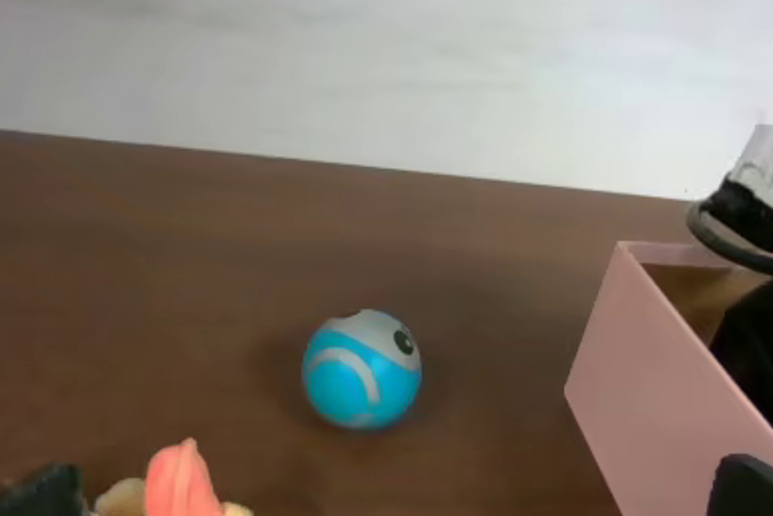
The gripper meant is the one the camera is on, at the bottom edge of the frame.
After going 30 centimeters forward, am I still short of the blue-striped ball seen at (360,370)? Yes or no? no
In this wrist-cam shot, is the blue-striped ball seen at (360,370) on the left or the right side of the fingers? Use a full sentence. Horizontally, the blue-striped ball seen at (360,370) is offset from the gripper to the left.
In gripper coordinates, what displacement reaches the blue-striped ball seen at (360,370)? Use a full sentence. The fingertips will meet the blue-striped ball seen at (360,370) after a gripper-frame move of 2.1 centimeters left, 10.3 centimeters down and 17.5 centimeters forward.
